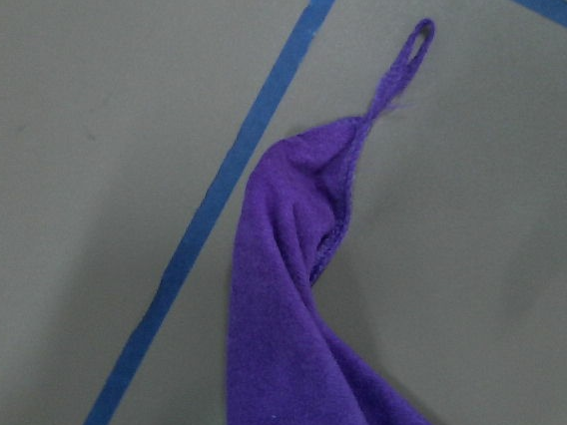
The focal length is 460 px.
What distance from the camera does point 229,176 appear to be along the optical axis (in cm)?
20.1

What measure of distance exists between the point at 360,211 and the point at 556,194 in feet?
0.26

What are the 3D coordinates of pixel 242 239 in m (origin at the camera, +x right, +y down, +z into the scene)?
(-0.016, 0.011, 0.183)

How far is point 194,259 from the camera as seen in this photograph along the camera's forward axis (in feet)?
0.67

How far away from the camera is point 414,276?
7.66 inches

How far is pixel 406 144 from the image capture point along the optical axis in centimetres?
19.2

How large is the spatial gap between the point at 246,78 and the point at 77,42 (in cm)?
7.7

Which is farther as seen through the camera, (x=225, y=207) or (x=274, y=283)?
(x=225, y=207)

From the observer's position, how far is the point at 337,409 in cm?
17.3

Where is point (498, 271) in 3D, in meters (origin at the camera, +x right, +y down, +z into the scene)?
(0.090, 0.025, 0.191)

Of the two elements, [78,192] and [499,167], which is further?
[78,192]

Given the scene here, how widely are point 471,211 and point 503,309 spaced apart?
0.04 meters

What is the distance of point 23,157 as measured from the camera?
21.1cm

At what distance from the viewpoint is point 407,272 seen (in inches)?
7.67

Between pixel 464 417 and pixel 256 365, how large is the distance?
0.09 meters

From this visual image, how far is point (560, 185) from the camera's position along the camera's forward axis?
186mm

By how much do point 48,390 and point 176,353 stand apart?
6.3 centimetres

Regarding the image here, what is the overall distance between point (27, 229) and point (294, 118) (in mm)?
131

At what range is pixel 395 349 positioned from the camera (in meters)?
0.20

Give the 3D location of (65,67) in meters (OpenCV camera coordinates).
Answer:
(-0.097, -0.065, 0.207)
